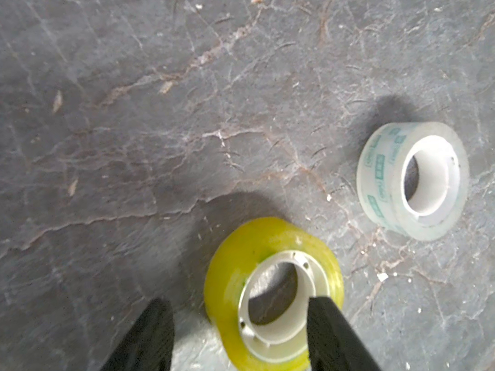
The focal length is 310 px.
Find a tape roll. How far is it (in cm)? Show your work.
Position in the image: (422, 216)
Opposite edges: (356, 181), (468, 181)
Size in pixels = 468 - 356 = 112 px
True size ≈ 4.9 cm
Depth = focal length · true size / size in pixels = 310 · 4.9 / 112 = 13.6 cm
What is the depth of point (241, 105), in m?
0.116
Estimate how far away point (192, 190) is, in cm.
11.1
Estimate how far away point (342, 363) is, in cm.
6.8
